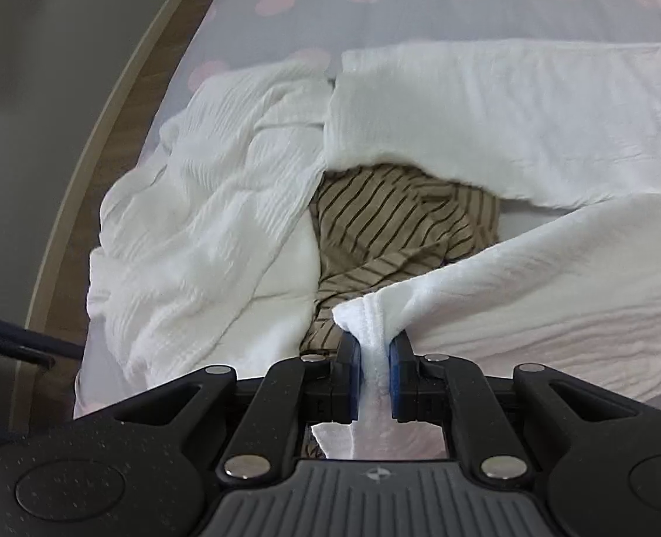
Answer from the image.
The range from the camera to pixel (355,33) is 21 inches.
The z-distance from the camera to the crinkled white garment at (579,120) is 16 inches.
In this image, the depth of pixel (282,108) is roughly 16 inches.
From the camera's viewpoint, the farther of pixel (349,504) and pixel (299,164) is pixel (299,164).
The depth of pixel (242,144) is 16 inches.
